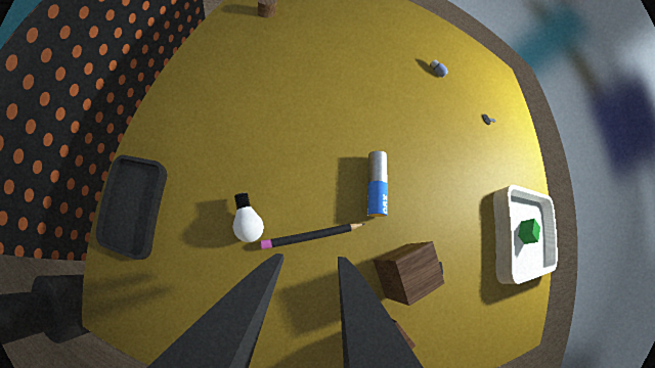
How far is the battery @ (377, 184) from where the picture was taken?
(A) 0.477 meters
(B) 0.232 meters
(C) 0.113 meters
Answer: B
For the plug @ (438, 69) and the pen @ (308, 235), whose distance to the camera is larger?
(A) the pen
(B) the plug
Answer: B
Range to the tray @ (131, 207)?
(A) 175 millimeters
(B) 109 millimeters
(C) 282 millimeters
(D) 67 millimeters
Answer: A
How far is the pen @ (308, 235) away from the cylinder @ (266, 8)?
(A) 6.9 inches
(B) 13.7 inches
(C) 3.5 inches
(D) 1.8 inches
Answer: B
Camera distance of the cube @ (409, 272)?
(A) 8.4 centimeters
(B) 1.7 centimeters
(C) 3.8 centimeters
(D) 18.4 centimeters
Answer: D
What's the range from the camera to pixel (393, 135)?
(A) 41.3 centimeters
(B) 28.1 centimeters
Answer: B
